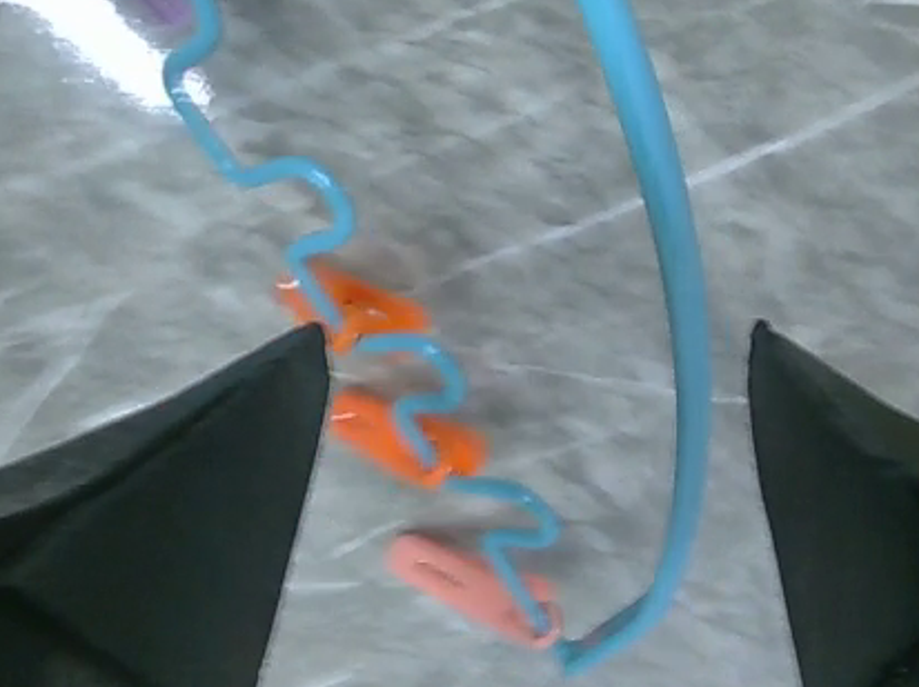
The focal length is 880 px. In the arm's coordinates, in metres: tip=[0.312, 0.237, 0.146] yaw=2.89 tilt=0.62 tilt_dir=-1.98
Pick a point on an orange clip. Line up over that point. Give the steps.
Orange clip: pixel (361, 421)
Spot straight below the gripper: (502, 187)
Gap right in the picture ≈ -0.049 m
Gap up in the picture ≈ -0.080 m
Picture right, in the arm's axes = (cos(yaw), sin(yaw)) = (cos(2.89), sin(2.89)) = (-0.969, 0.249)
Picture up, in the arm's axes = (-sin(yaw), cos(yaw)) = (-0.249, -0.969)
Move = gap right × picture right + gap up × picture up = -0.049 × (-0.969, 0.249) + (-0.080) × (-0.249, -0.969) = (0.067, 0.065) m
New position = tip + move = (0.312, 0.237) + (0.067, 0.065) = (0.379, 0.302) m
Length of the move = √(0.067² + 0.065²) = 0.093 m
Lined up before the move (within 0.02 m)? 0.093 ≥ 0.02, so no
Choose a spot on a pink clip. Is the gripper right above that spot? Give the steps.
Pink clip: pixel (437, 568)
Spot straight below the gripper: (502, 187)
Gap right in the picture ≈ -0.026 m
Gap up in the picture ≈ -0.138 m
Picture right, in the arm's axes = (cos(yaw), sin(yaw)) = (cos(2.89), sin(2.89)) = (-0.969, 0.249)
Picture up, in the arm's axes = (-sin(yaw), cos(yaw)) = (-0.249, -0.969)
Move = gap right × picture right + gap up × picture up = -0.026 × (-0.969, 0.249) + (-0.138) × (-0.249, -0.969) = (0.060, 0.127) m
New position = tip + move = (0.312, 0.237) + (0.060, 0.127) = (0.372, 0.364) m
Length of the move = √(0.060² + 0.127²) = 0.140 m
Lined up (within 0.02 m)? 0.140 ≥ 0.02, so no
